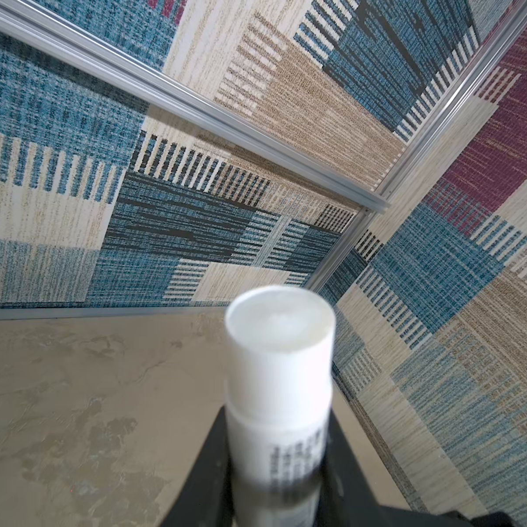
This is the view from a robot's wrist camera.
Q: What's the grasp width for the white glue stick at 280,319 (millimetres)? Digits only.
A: 23
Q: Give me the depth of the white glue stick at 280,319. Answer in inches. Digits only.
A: 2.4
